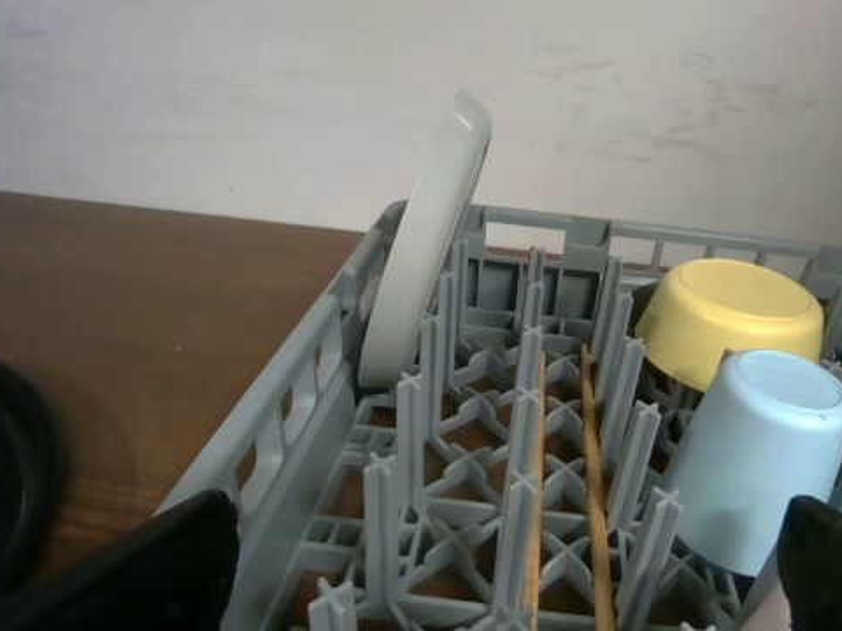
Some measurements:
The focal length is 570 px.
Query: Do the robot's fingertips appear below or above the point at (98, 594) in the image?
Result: The robot's fingertips appear above the point at (98, 594) in the image.
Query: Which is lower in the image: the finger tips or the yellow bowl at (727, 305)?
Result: The finger tips are lower in the image.
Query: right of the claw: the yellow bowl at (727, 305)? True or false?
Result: true
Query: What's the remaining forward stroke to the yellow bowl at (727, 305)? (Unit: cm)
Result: The yellow bowl at (727, 305) is 23.5 centimetres ahead.
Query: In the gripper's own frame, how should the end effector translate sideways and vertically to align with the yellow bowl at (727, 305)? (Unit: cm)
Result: The gripper should go 12.9 centimetres to the right and 6.3 centimetres down.
